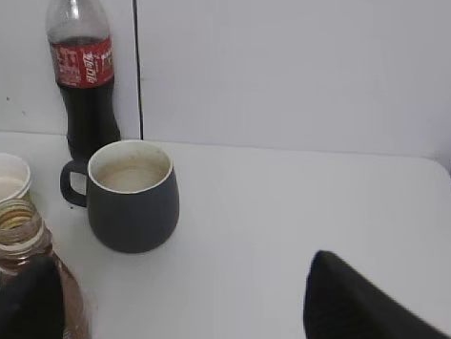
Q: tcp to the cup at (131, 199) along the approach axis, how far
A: About 10.3 in along the axis.
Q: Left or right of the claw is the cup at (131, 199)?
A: It's left for the cup at (131, 199).
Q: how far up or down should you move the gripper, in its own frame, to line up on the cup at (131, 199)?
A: You'd move 3.8 in down.
